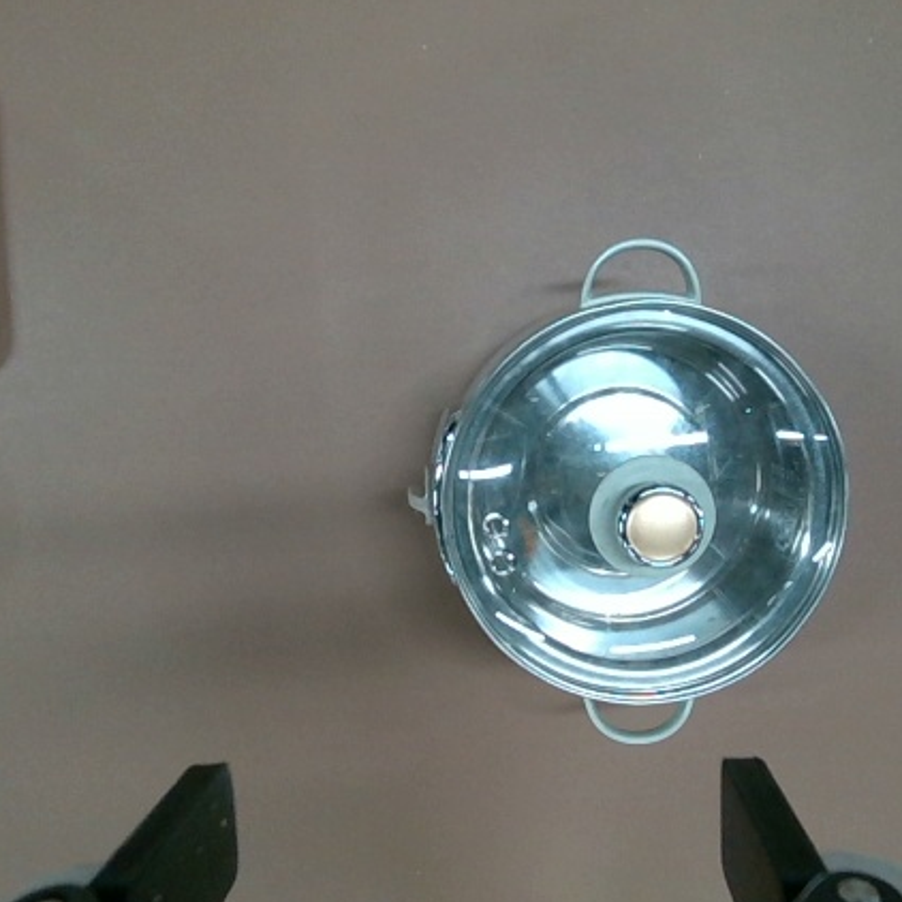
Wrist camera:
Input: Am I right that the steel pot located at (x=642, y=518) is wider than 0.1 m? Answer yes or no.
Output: Yes
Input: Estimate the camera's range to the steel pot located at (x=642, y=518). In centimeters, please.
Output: 44.0 cm
